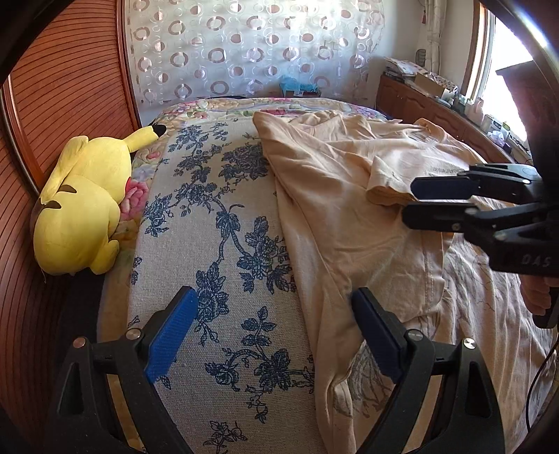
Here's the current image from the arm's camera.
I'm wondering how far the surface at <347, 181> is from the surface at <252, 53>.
1834 millimeters
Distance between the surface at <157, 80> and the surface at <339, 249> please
2005 millimeters
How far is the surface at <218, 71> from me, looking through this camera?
1347 millimeters
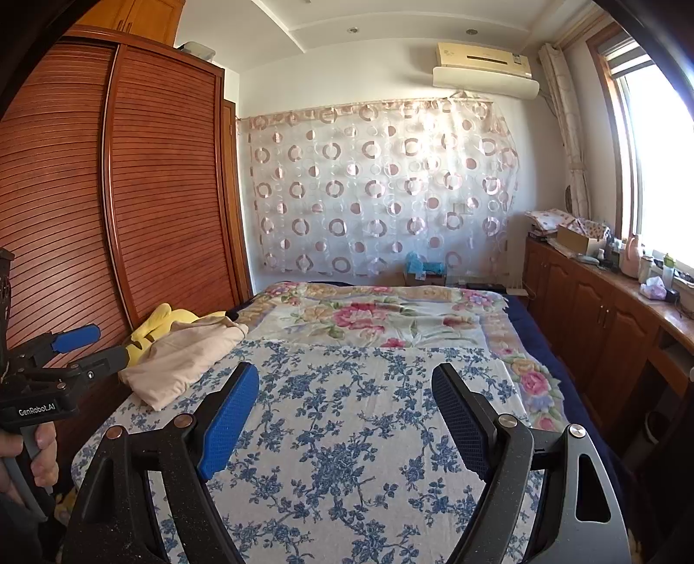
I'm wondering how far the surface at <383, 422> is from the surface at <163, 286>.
905 millimeters
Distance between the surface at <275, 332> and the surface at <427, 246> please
1443 millimeters
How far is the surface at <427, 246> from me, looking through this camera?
2013 millimeters
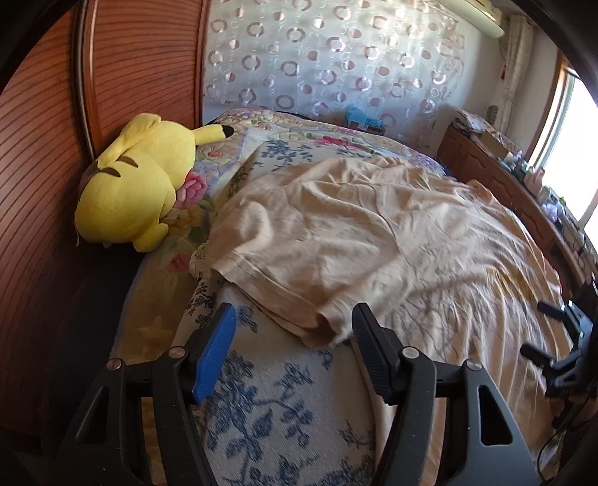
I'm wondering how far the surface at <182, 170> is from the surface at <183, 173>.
9 millimeters
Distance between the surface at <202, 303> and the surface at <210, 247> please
45 millimeters
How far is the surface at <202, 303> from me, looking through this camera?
150 millimeters
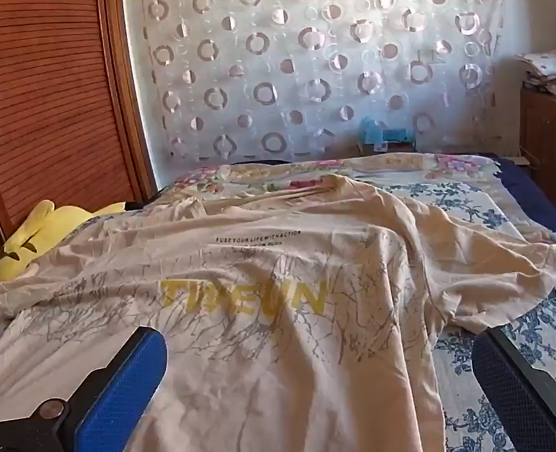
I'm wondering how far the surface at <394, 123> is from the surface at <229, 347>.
2001 millimeters
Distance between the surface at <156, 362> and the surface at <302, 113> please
2150 millimeters
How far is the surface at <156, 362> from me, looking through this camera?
102 millimeters
